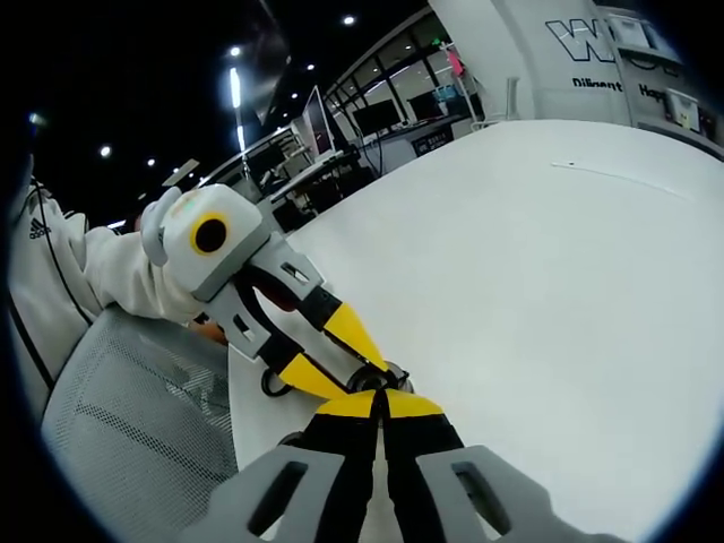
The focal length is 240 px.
Find the depth of pixel 312,466.
a) 2.7 inches b) 1.8 inches
=> b) 1.8 inches
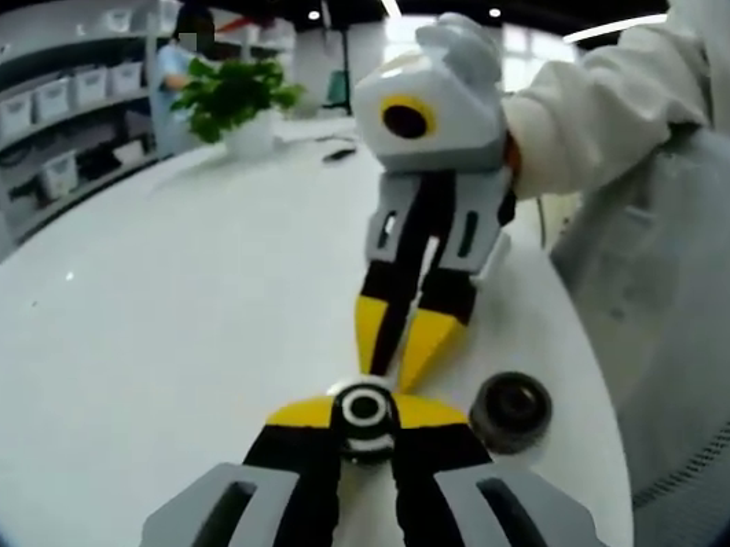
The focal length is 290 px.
Find the depth of pixel 527,377.
a) 2.5 inches b) 21.1 inches c) 10.4 inches d) 5.1 inches
=> d) 5.1 inches
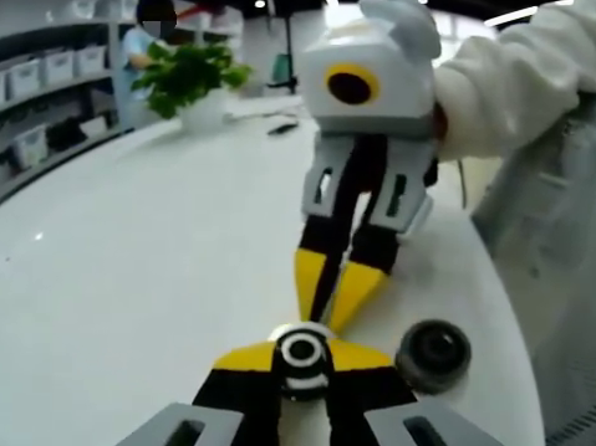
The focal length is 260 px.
Find the depth of pixel 312,34.
a) 164.9 inches b) 324.0 inches c) 231.2 inches
=> a) 164.9 inches
